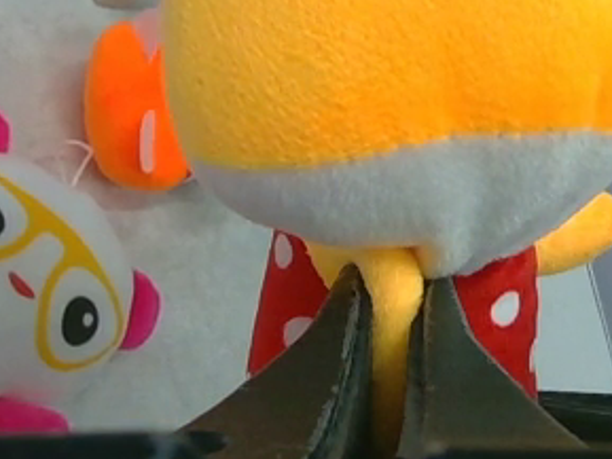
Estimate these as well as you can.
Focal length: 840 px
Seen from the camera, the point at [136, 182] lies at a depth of 17.8 inches.
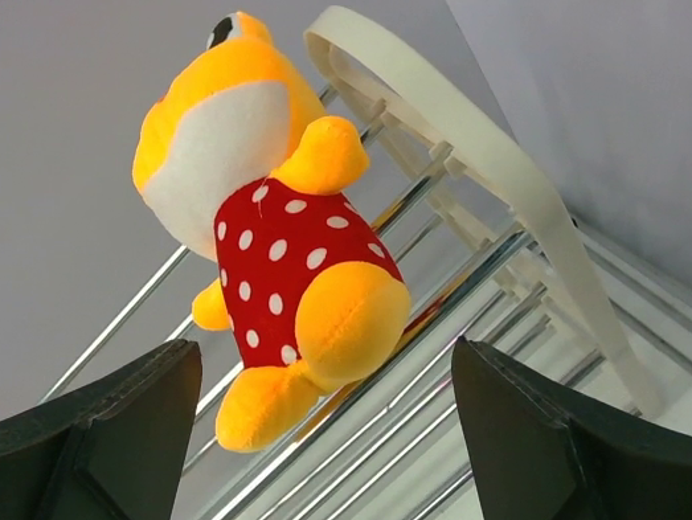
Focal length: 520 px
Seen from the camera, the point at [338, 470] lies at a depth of 23.5 inches.
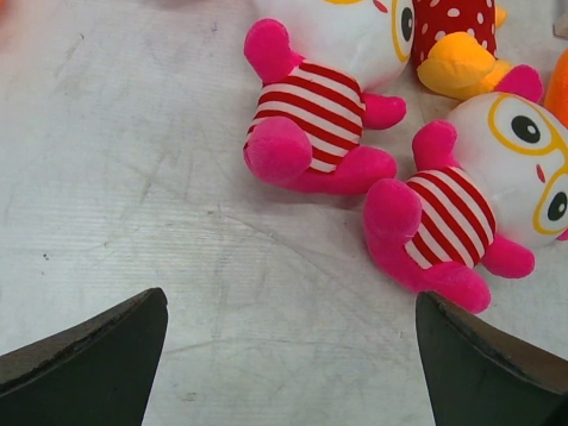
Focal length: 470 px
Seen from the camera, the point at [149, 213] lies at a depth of 13.4 inches.
